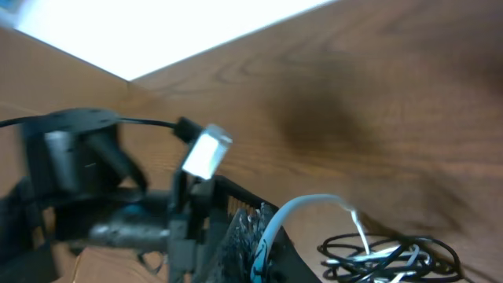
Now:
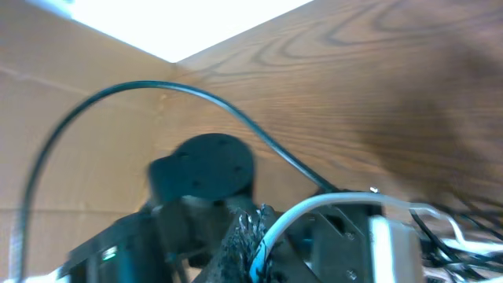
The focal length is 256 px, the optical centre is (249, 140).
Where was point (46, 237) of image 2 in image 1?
out of view
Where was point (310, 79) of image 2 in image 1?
[269, 95]
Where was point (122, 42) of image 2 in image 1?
[73, 58]
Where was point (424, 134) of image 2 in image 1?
[369, 139]
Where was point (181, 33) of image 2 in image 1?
[140, 51]
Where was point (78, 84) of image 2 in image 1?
[16, 99]
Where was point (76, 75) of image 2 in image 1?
[15, 89]
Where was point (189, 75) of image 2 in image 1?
[145, 93]
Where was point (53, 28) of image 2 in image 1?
out of view
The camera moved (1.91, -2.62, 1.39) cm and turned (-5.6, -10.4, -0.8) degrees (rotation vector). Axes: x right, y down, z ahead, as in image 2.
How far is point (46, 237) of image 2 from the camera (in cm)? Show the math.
In image 1: out of view, so can't triangulate
Depth ≈ 78.5 cm
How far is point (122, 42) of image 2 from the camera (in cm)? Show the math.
In image 1: (73, 58)
Lens distortion: small
Without the rotation = (73, 58) rotated by (5.6, 10.4, 0.8) degrees = (131, 37)
Shift in x = 131 − 122 = 9 px, too small to triangulate
Depth ≈ 90.5 cm
